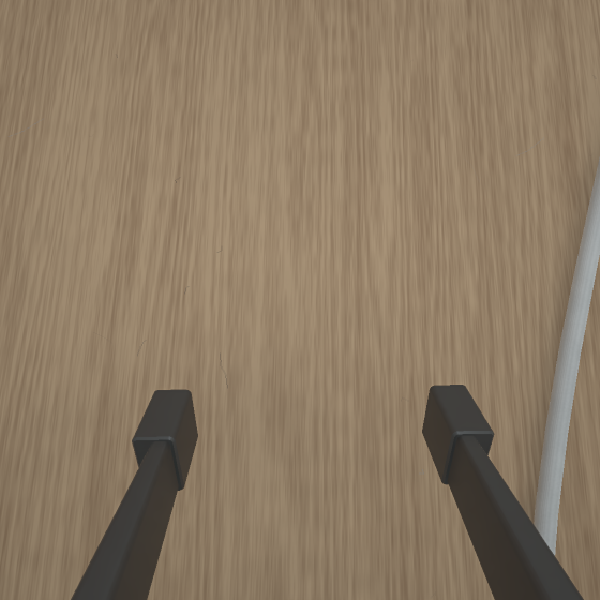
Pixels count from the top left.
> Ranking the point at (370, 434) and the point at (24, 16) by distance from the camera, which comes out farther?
point at (24, 16)
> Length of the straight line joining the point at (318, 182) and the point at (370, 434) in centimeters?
9.8
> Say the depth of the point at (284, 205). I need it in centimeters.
15.7
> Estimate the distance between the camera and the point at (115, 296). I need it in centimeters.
14.8
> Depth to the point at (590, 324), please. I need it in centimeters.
15.3
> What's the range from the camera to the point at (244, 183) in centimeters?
15.8
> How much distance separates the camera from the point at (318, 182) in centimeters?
15.9
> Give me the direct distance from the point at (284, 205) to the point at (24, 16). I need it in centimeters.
13.8
